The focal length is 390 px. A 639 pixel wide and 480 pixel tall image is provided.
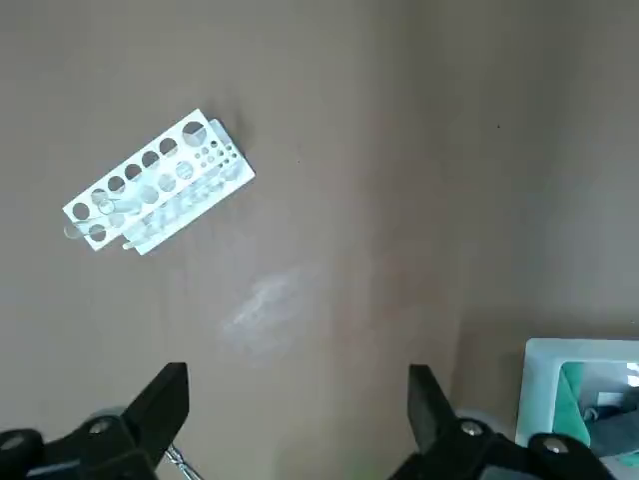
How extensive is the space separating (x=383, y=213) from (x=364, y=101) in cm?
16.6

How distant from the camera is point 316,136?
569 mm

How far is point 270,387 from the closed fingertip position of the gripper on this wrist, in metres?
0.530

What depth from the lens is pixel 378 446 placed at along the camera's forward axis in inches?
26.27

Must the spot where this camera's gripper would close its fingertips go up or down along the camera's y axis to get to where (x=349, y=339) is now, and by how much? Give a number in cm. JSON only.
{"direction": "down", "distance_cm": 10.2}

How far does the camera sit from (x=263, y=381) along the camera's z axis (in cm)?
64.4

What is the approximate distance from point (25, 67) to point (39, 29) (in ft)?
0.186

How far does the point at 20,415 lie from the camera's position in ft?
2.151

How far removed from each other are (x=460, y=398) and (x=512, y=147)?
414 millimetres

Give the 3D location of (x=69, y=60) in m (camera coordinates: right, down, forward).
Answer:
(-0.360, -0.265, 0.549)

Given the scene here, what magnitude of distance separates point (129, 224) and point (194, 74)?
9.22 inches

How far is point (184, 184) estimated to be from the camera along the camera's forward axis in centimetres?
48.8

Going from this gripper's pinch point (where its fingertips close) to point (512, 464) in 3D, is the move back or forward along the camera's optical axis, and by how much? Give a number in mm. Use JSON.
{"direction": "back", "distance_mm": 65}

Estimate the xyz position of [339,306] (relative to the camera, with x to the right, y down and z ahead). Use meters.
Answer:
(0.030, 0.097, 0.619)

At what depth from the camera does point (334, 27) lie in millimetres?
541

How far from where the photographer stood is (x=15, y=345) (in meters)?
0.632

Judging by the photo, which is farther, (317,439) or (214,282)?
(317,439)

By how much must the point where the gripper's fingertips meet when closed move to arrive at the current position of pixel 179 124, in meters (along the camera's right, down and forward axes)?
(-0.166, -0.199, 0.318)

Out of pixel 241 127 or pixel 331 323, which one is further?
pixel 331 323

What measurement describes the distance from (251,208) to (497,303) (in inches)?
16.46

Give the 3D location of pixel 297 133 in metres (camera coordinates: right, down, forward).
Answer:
(-0.036, -0.164, 0.569)

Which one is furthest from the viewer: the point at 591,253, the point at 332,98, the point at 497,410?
the point at 497,410

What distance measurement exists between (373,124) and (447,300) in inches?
11.69

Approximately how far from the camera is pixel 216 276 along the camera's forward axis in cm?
61.0

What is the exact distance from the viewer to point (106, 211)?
0.496 meters

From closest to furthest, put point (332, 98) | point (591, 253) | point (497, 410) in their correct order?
point (332, 98)
point (591, 253)
point (497, 410)

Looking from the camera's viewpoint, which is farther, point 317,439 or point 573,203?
point 317,439
